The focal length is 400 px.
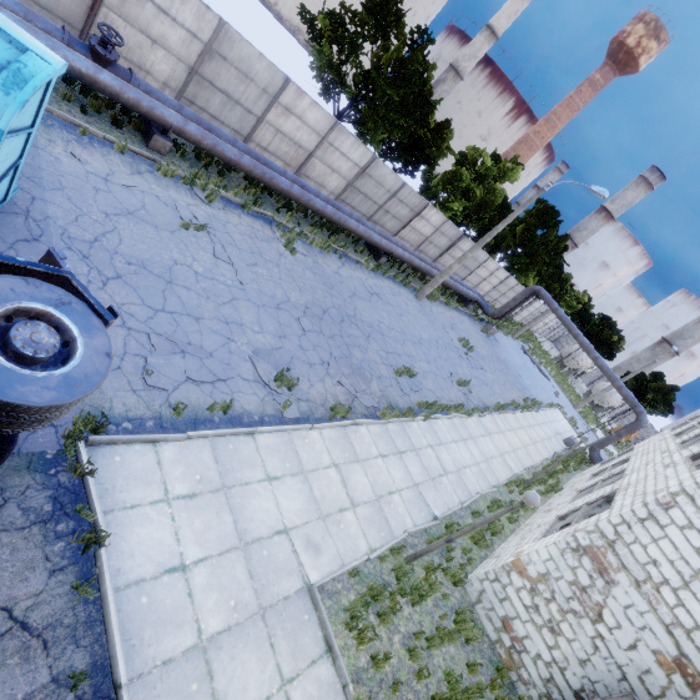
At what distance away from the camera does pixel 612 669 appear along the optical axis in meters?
8.02

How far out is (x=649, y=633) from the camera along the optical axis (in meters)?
7.71

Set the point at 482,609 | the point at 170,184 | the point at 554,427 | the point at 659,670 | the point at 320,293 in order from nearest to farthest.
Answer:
the point at 659,670
the point at 482,609
the point at 170,184
the point at 320,293
the point at 554,427

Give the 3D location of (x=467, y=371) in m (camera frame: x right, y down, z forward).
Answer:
(6.48, 1.16, 21.71)

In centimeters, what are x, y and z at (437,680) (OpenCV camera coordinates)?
(171, 642, 770)

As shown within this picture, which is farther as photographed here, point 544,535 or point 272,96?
point 272,96

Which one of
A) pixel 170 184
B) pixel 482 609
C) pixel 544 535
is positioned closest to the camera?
pixel 482 609

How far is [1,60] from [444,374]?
16.8m

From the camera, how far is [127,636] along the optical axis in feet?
16.3

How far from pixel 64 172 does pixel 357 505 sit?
32.7 feet

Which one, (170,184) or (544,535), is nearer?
(544,535)

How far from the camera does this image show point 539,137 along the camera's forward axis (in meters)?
73.1

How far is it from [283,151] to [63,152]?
9.86 meters

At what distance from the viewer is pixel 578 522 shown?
1032cm

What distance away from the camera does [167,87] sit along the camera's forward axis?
13.9 metres

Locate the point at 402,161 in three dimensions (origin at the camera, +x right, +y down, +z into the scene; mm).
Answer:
(3163, -11231, 23669)

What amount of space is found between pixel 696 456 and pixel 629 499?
3212 millimetres

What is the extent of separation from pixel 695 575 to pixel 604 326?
65.2m

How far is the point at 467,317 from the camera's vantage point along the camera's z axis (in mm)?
30354

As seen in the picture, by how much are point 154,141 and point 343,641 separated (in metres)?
13.8

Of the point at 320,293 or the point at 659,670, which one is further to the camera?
the point at 320,293

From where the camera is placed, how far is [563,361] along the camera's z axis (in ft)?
176

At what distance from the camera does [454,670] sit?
8156 millimetres
